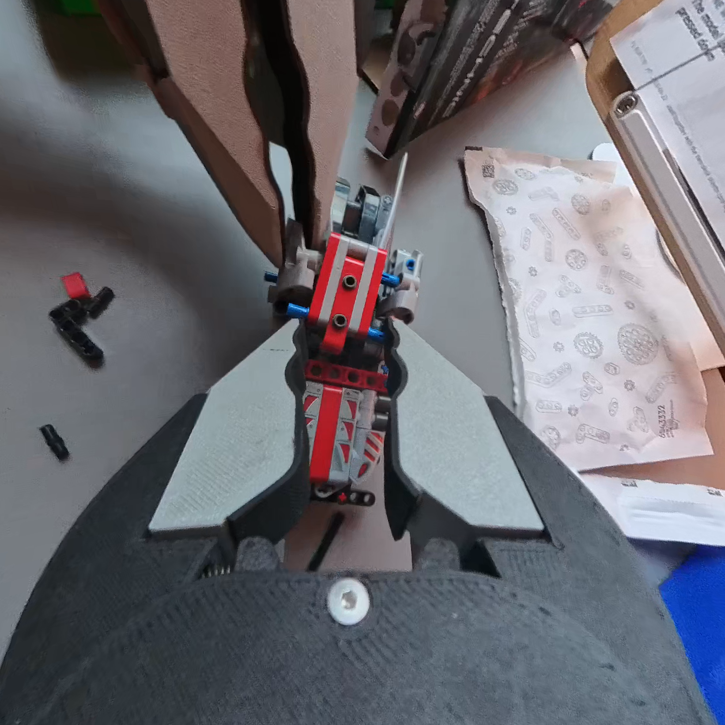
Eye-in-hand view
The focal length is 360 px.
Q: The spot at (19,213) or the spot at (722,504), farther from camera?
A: spot at (722,504)
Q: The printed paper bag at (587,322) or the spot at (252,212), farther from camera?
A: printed paper bag at (587,322)
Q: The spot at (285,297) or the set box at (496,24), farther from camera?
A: set box at (496,24)
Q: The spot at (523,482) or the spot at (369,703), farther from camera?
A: spot at (523,482)
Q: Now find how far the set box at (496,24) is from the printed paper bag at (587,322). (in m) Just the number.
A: 0.205
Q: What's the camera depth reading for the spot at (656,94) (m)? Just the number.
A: 0.244
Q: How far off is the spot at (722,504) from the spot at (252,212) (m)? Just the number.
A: 0.353
